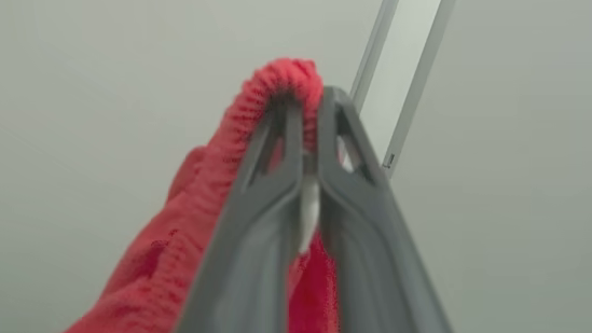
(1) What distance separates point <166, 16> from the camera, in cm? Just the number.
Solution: 70.5
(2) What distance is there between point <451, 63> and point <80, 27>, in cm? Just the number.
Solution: 57.1
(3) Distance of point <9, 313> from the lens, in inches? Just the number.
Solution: 29.6
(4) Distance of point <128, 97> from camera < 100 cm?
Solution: yep
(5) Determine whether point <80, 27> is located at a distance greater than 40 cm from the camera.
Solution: yep
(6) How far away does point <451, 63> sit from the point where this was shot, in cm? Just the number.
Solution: 86.4
